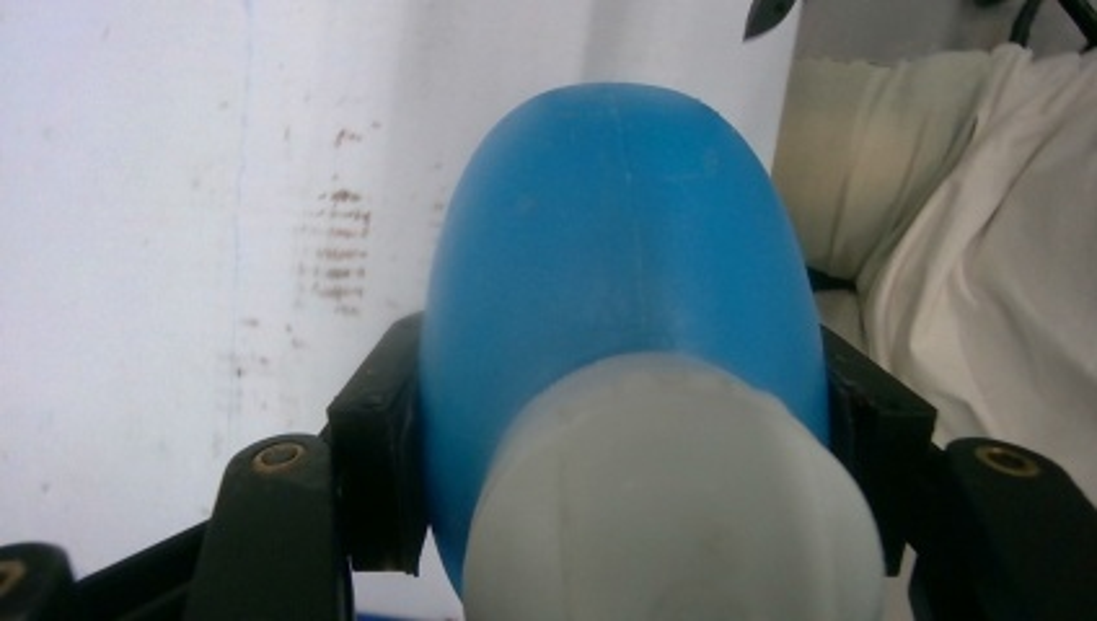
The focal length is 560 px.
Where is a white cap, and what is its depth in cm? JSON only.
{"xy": [671, 508], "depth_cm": 5.3}
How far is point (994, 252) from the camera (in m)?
0.37
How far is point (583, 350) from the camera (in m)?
0.07
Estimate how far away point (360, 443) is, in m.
0.07
